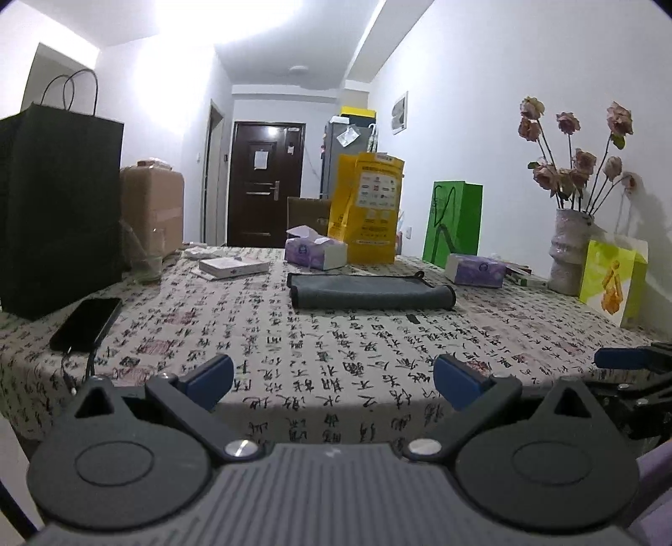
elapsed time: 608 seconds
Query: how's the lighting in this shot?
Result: bright, with glare near the ceiling
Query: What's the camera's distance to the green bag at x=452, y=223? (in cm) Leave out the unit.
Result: 86.3
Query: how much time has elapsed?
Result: 608 seconds
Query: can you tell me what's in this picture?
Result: a room with a table covered in a character-print cloth, holding bags, tissue packs, a phone and a vase of dried-looking flowers, with a dark door in the back and gripper parts up front.
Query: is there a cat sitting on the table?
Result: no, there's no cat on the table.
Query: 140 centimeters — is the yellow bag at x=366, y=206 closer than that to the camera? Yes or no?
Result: yes
